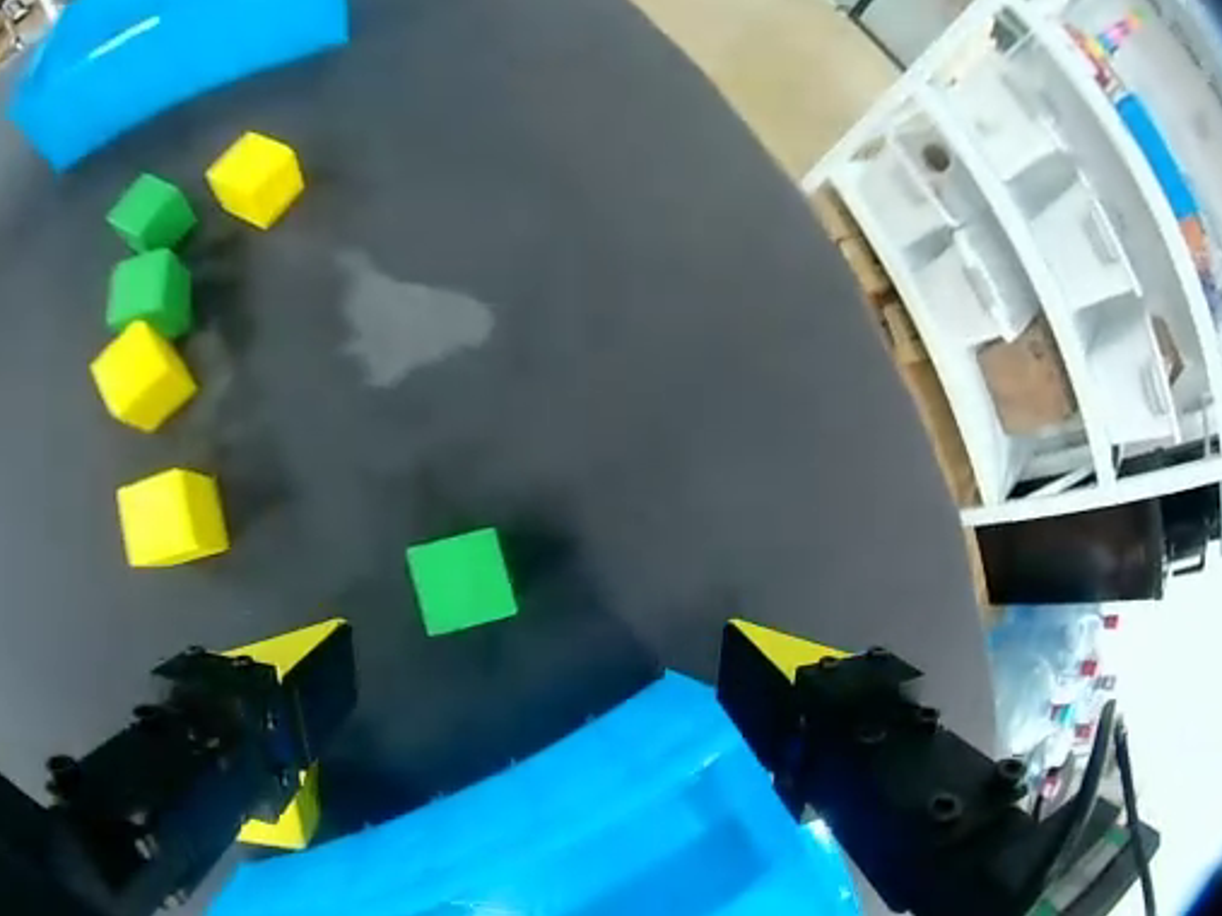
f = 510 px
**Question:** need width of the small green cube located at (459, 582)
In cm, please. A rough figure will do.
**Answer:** 3

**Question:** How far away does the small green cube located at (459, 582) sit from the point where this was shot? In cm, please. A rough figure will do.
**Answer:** 15

